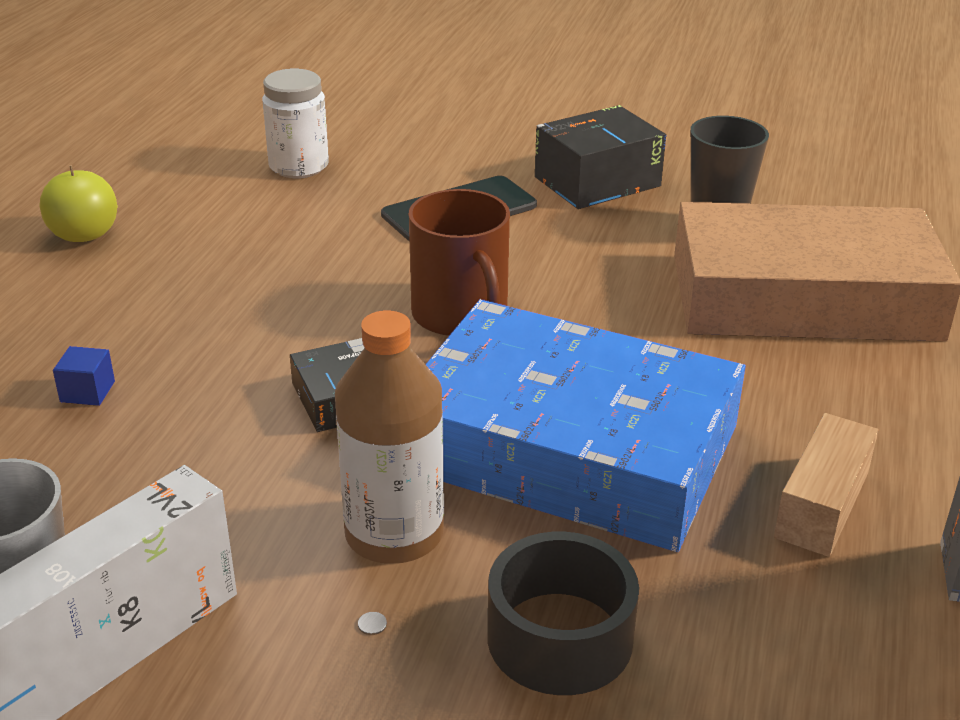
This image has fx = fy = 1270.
Input: Measure how much further back the box located at (x=599, y=156) is relative to the cube located at (x=84, y=375). Reply in plain English.
Output: That's about 26.3 centimetres.
Input: Need depth of the bottle located at (x=390, y=446) from the camera. Reply in plain English.
Output: 79.2 centimetres, roughly.
Input: What's the distance to the block located at (x=825, y=484) from the camera position? Reply in plain English.
Output: Depth: 85.6 centimetres.
